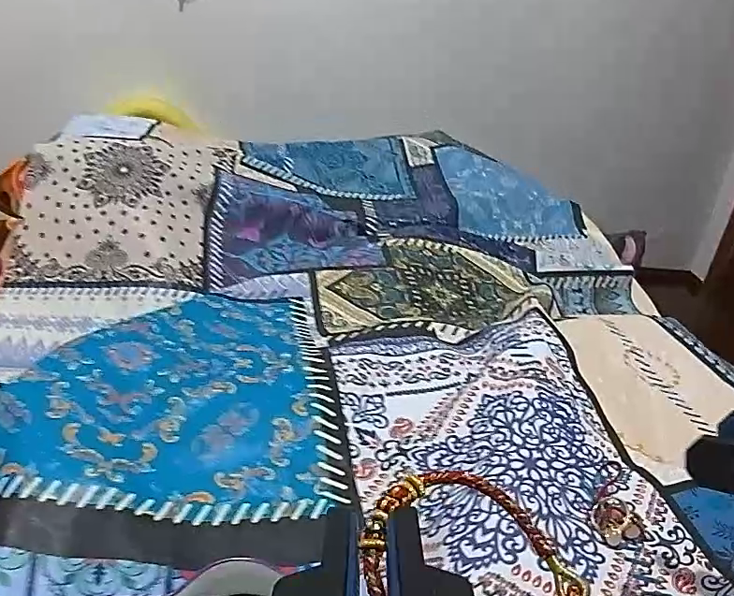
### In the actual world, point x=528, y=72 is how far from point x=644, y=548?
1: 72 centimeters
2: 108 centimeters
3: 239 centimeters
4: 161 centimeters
4

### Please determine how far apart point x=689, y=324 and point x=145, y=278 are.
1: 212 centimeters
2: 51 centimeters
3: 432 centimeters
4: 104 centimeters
1

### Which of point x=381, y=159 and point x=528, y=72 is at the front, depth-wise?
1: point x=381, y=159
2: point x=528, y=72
1

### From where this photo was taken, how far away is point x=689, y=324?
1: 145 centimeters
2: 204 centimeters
2

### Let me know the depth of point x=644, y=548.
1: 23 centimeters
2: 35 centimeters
1

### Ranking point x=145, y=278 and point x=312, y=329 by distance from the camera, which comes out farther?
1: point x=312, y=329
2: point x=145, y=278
2

